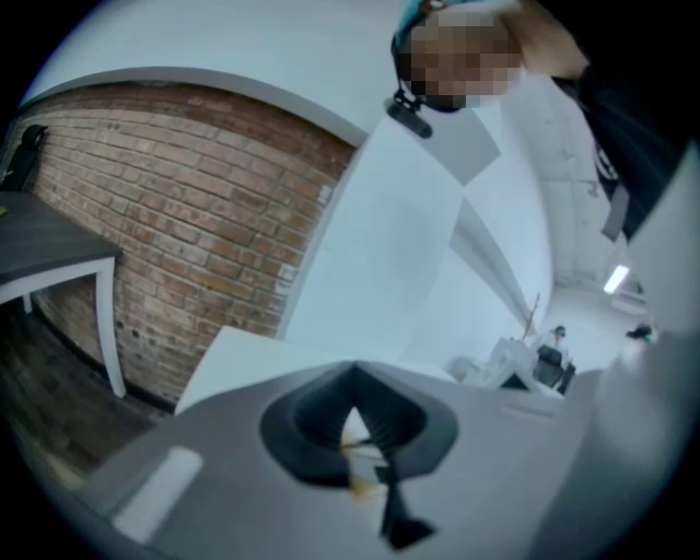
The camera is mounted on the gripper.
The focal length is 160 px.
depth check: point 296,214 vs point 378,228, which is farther Point 296,214.
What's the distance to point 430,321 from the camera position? 87.2cm.
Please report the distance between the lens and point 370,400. 8.6cm.
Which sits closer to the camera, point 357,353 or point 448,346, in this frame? Point 357,353.
